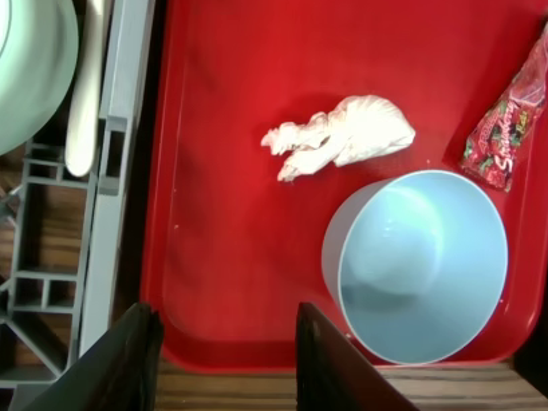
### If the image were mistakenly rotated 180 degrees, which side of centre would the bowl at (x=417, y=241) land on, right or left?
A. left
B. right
A

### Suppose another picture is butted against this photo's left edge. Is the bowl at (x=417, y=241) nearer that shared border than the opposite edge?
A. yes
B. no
B

